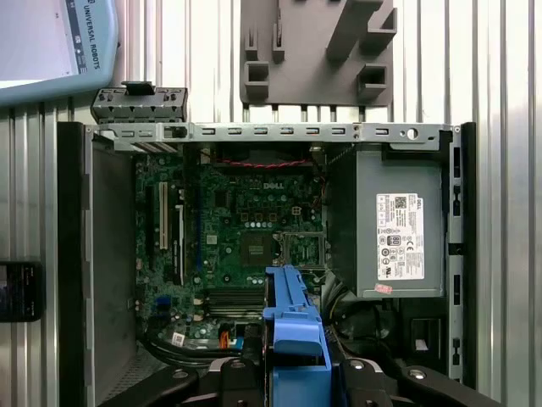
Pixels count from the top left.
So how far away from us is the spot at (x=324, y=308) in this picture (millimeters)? Approx. 439mm.
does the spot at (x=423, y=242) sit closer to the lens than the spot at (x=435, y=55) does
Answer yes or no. Yes.
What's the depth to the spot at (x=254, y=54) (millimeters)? Approx. 432mm.
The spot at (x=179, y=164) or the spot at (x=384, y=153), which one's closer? The spot at (x=384, y=153).
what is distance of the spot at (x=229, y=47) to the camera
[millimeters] Approx. 453mm.
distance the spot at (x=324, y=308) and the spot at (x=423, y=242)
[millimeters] Approx. 184mm.
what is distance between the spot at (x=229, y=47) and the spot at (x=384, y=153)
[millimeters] Approx. 279mm.
